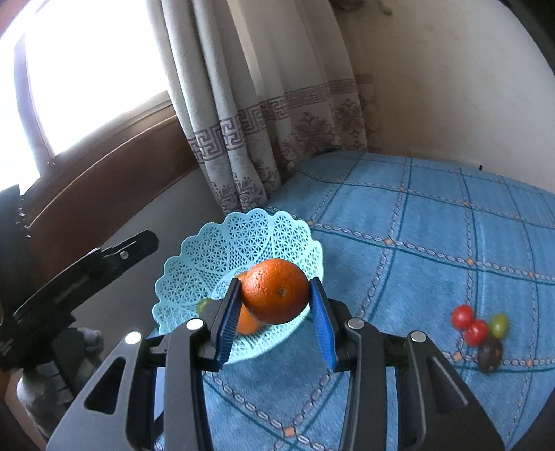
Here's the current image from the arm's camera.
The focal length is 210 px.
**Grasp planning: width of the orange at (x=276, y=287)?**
3.6 cm

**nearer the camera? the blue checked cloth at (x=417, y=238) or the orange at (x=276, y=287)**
The orange

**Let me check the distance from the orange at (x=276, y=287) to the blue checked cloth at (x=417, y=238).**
23.9 cm

